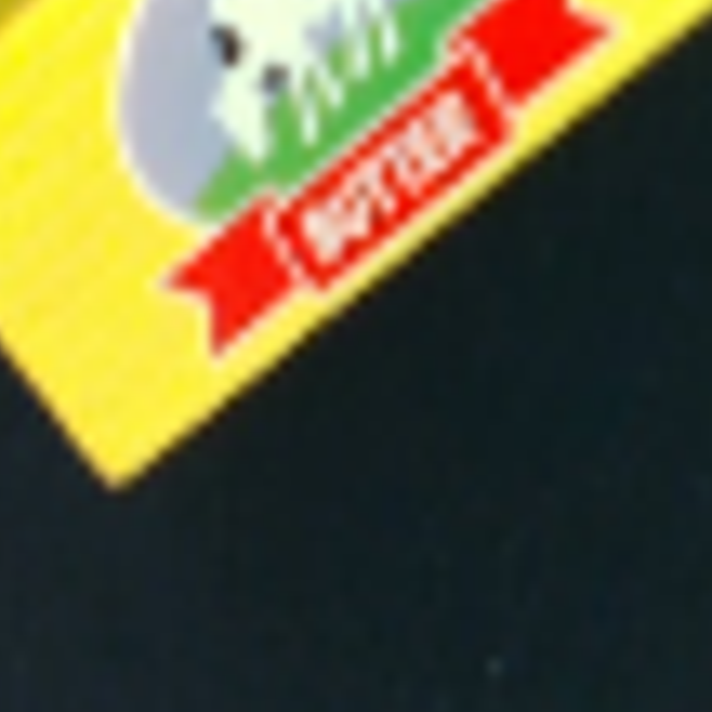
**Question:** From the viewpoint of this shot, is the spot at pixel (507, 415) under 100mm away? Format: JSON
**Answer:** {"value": false}

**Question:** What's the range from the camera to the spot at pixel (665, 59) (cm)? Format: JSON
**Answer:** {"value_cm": 14.9}

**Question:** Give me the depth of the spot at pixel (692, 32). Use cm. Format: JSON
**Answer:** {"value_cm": 14.7}

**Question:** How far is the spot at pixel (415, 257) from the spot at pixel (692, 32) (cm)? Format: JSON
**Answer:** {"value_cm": 3.4}

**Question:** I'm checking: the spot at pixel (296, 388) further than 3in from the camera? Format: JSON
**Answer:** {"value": true}

